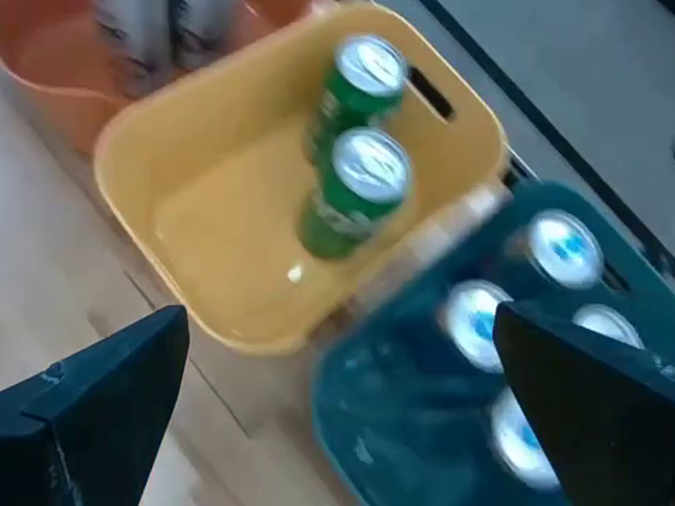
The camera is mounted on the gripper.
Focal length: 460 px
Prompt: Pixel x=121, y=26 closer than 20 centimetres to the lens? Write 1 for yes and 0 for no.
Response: 0

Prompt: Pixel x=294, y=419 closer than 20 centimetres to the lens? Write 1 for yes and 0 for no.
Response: 0

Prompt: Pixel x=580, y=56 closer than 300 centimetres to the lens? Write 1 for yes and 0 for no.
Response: 1

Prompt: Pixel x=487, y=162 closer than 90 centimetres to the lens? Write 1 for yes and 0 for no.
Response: 1

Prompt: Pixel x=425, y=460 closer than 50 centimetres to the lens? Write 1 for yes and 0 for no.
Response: 1

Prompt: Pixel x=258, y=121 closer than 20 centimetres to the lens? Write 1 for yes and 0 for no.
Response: 0

